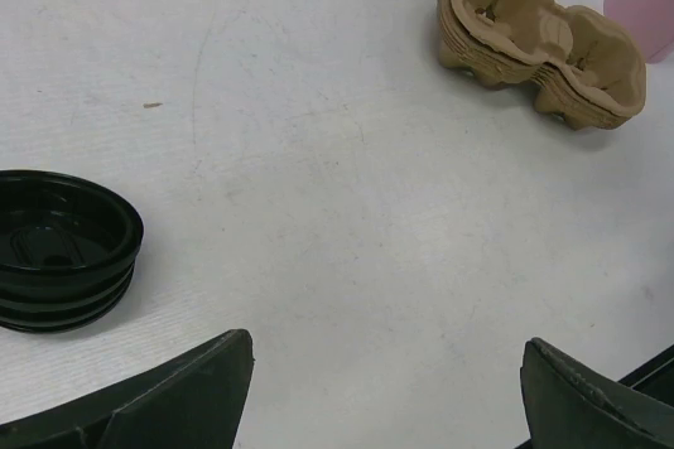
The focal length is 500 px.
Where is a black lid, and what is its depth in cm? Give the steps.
Pixel: (71, 237)
Edges: (71, 177), (71, 327)
Apparent span = 327 − 177 = 150 px
Real span ≈ 8.7 cm
Depth = focal length × real span / apparent span = 500 × 8.7 / 150 = 29.0 cm
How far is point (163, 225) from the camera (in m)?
0.34
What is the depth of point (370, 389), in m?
0.37
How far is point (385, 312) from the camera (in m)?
0.39
